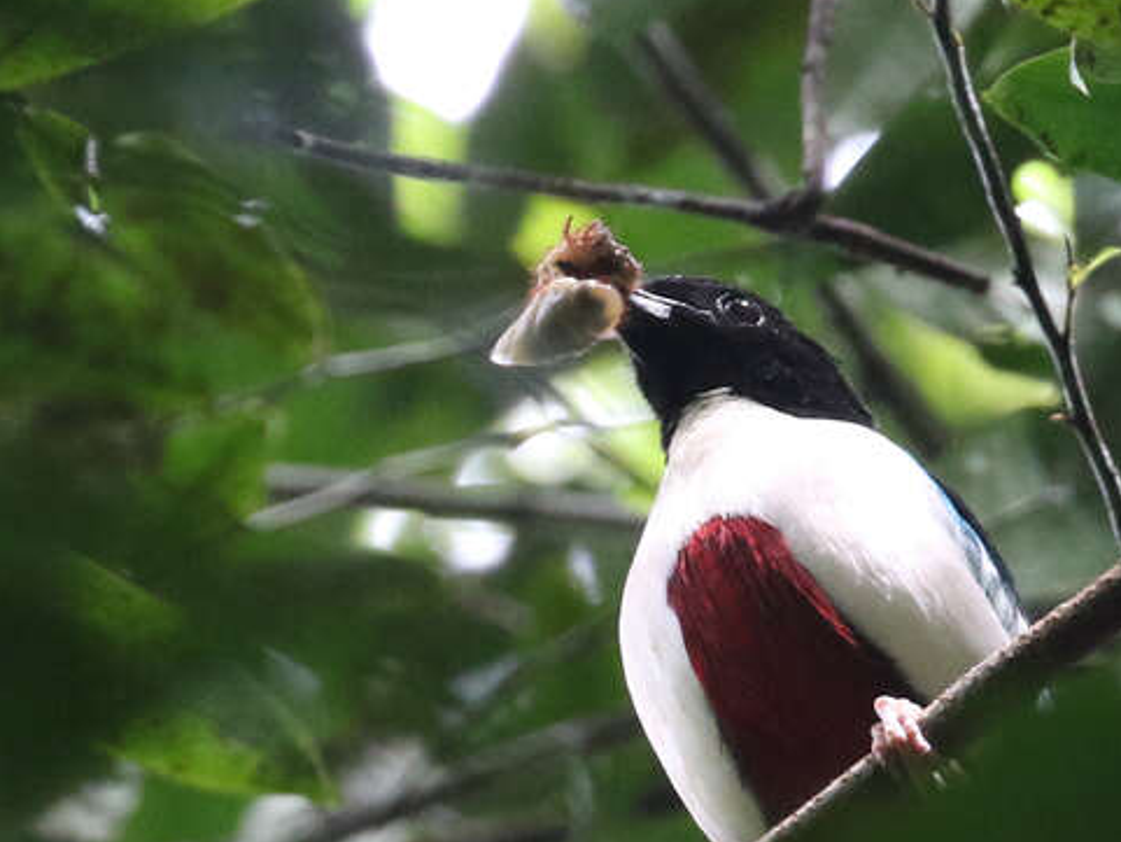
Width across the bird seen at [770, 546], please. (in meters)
0.098 m
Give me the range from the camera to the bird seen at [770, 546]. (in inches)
41.5 in
